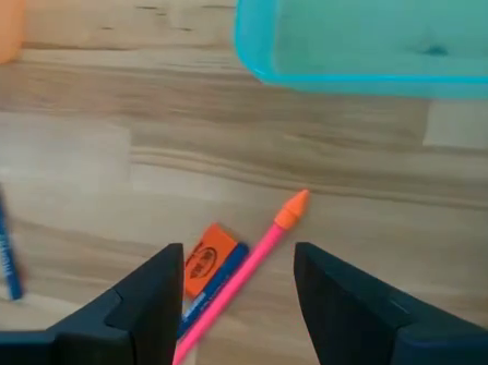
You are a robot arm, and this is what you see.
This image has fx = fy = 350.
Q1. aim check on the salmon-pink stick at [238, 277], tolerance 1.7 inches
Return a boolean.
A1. false

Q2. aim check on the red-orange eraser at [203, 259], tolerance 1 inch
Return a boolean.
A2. false

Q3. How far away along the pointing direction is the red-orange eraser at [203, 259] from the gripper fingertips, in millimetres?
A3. Looks like 94 millimetres.

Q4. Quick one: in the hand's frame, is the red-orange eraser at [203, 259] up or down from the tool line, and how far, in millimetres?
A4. The up/down move of the end effector in its own frame that lines it up with the red-orange eraser at [203, 259] is 57 millimetres down.

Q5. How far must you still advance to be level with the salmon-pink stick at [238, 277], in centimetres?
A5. Still 8.8 centimetres.

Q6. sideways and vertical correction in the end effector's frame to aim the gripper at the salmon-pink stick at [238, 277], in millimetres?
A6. It's 6 millimetres right and 65 millimetres down in the gripper's frame.

